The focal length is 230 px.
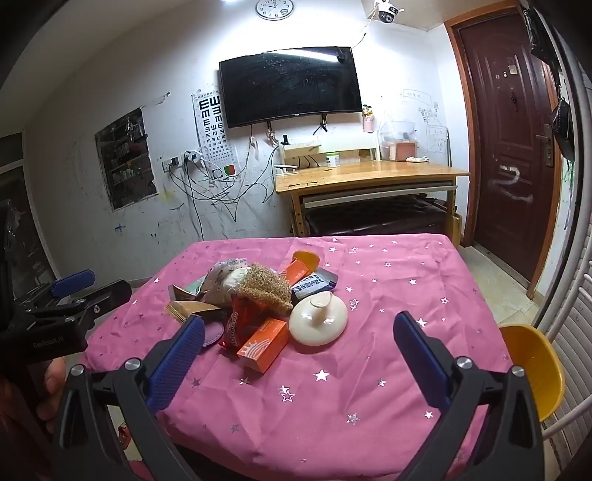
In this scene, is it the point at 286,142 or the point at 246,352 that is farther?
the point at 286,142

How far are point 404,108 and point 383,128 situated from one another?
0.985 feet

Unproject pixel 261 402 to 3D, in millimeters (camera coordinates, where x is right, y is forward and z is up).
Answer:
(-32, 166, -132)

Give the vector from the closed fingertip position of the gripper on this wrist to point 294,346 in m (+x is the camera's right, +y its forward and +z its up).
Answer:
(-0.004, 0.095, -0.063)

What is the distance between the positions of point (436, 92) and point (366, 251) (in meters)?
2.030

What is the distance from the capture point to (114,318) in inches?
11.53

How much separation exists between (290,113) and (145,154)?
3.885ft

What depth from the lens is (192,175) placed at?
1.532m

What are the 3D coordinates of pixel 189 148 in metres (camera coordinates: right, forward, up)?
(-0.802, 1.438, 0.774)

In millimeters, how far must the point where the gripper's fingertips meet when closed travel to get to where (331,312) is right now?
116

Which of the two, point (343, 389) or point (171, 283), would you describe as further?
point (171, 283)

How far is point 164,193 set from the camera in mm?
1565

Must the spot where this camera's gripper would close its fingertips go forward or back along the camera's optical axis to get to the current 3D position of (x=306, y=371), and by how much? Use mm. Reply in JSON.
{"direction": "forward", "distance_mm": 64}

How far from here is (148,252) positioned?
1.768 meters

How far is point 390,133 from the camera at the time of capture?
1.482 meters

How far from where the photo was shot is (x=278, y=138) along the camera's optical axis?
1.480m

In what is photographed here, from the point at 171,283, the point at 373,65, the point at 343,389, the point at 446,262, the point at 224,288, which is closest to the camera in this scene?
the point at 343,389

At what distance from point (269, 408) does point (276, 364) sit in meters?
0.051

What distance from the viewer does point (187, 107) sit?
1.296m

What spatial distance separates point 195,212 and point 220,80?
41.55 inches

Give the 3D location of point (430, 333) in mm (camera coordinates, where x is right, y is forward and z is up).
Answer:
(141, 200, -86)

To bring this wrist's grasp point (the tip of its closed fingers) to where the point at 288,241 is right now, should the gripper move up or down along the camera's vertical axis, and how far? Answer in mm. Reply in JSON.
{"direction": "up", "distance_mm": 57}

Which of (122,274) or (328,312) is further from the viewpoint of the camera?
(122,274)

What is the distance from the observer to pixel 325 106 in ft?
4.426

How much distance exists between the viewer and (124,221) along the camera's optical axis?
162.3cm

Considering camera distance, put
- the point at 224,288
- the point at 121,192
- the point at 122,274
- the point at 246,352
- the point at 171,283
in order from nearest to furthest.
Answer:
the point at 246,352 → the point at 224,288 → the point at 171,283 → the point at 121,192 → the point at 122,274

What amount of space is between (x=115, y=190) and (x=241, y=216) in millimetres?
1236
